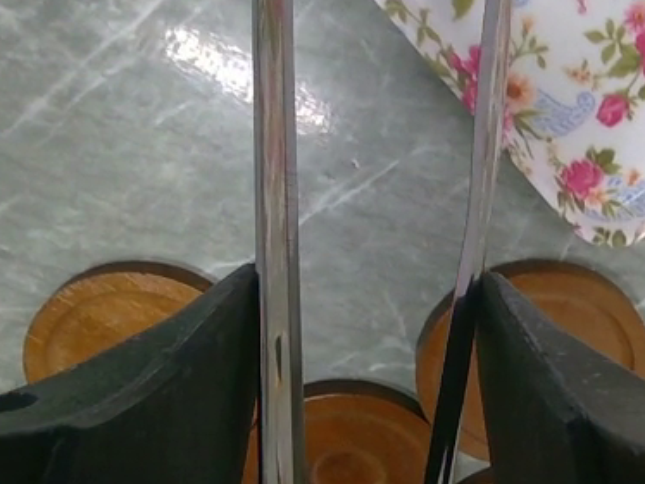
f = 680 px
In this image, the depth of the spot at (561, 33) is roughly 25 cm.
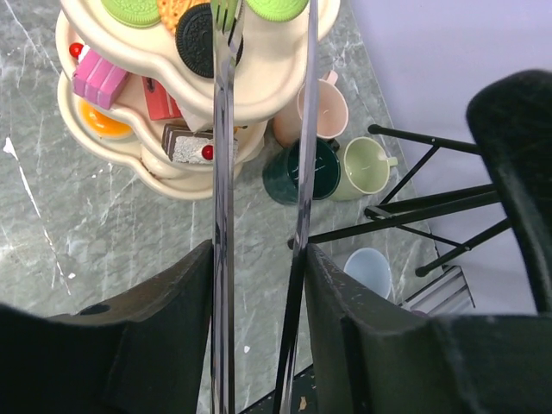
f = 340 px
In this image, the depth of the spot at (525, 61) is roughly 48 cm.
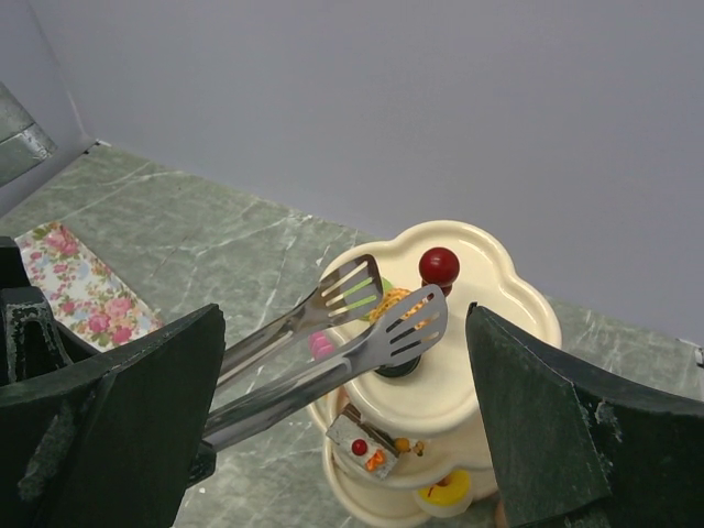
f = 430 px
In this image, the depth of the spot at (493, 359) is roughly 12 cm.
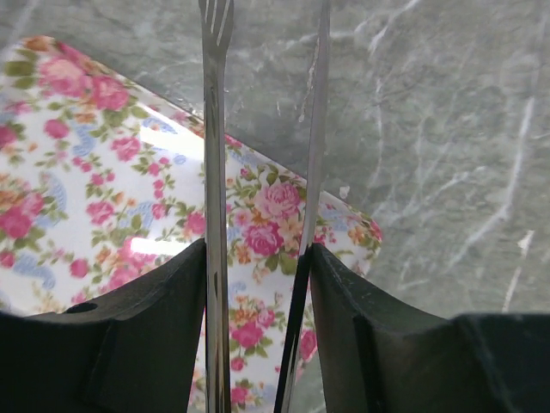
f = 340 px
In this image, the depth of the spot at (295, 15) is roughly 24 cm.
